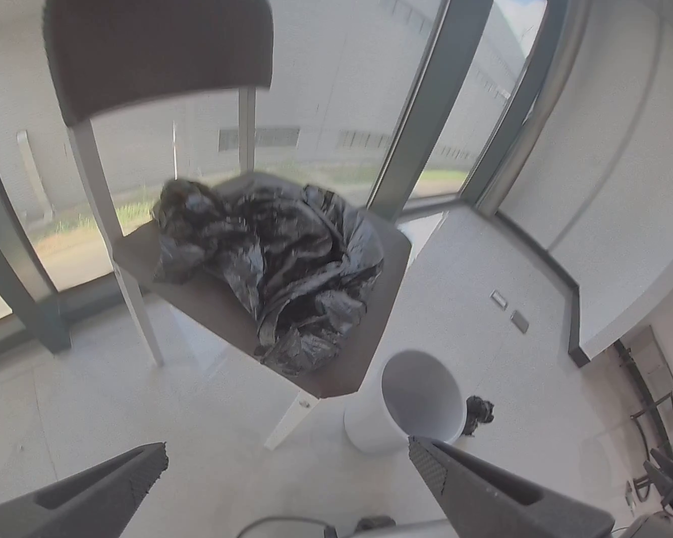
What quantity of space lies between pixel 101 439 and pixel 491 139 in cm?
301.8

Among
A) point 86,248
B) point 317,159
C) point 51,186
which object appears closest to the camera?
point 51,186

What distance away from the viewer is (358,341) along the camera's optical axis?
28.9 cm

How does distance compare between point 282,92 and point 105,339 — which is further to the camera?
point 282,92

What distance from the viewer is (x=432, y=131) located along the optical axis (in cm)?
110.5

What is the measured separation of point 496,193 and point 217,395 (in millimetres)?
2649

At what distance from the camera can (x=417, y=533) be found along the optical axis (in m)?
0.301

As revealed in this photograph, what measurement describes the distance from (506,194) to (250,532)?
9.356 feet

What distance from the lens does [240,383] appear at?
0.598 meters

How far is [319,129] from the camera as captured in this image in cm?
90.8

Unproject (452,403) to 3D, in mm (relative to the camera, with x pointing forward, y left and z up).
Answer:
(535, -278, -291)

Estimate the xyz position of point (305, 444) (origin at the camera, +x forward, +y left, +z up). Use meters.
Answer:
(0.544, 0.060, -0.425)

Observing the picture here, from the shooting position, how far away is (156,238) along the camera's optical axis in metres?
0.297

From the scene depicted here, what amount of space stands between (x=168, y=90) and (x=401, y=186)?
1.157 metres

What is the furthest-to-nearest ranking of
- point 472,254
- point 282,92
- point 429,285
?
1. point 472,254
2. point 429,285
3. point 282,92

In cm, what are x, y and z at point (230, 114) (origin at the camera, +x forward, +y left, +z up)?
(64.5, 27.0, 44.2)

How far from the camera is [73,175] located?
15.95 inches

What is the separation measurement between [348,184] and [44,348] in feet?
4.374

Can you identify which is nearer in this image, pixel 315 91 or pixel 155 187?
pixel 155 187

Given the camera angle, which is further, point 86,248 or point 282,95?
point 282,95

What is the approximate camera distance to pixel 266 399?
594 millimetres

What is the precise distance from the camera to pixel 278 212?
0.302 m

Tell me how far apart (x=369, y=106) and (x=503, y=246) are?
1676 mm
